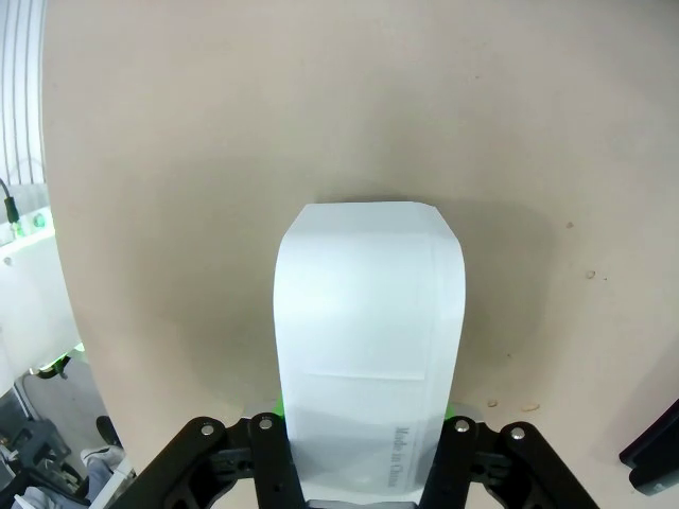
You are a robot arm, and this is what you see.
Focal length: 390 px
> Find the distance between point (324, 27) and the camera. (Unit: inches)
5.0 in
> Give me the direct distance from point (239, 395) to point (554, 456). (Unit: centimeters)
17.6 cm
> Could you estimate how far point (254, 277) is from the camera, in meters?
0.178 m
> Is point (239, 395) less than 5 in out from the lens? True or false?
false
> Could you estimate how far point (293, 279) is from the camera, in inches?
3.4 in
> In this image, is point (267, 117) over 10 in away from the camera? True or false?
false
